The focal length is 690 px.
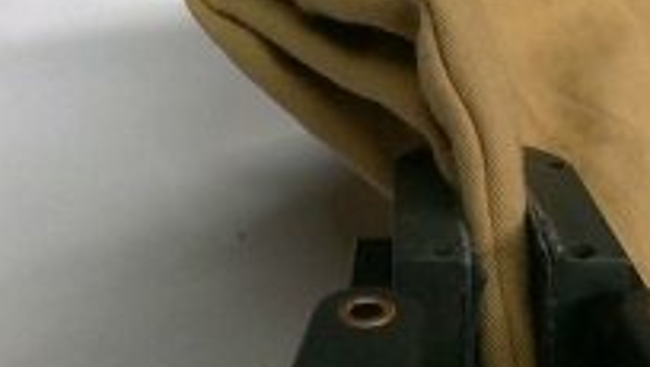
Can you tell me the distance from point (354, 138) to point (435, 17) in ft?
0.083

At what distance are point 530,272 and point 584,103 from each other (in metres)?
0.056

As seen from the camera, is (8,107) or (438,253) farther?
(8,107)

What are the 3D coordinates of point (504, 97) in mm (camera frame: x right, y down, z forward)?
(25, -12, 95)

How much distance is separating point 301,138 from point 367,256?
0.322 feet

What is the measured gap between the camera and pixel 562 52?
0.454ft

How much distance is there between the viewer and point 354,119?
11.0 cm

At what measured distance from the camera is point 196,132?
0.177m

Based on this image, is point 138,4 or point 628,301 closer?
point 628,301

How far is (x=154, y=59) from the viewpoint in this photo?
0.611 feet

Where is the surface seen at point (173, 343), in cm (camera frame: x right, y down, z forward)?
(-3.0, 3.2, 14.7)

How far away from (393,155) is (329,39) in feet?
0.075

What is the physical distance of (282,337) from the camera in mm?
154

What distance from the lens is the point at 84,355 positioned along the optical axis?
0.141 metres

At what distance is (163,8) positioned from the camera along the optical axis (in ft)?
0.646

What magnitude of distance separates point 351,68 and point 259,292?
0.076 meters

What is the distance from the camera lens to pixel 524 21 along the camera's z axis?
14.1 centimetres

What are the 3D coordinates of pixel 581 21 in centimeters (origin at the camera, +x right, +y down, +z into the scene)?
(5.8, -3.7, 14.9)

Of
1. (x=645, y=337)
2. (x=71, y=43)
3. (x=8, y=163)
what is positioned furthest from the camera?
(x=71, y=43)

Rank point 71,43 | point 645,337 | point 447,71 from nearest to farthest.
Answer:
1. point 645,337
2. point 447,71
3. point 71,43

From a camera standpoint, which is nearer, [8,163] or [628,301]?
[628,301]

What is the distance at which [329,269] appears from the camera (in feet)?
0.547

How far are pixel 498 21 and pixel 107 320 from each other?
0.326 ft
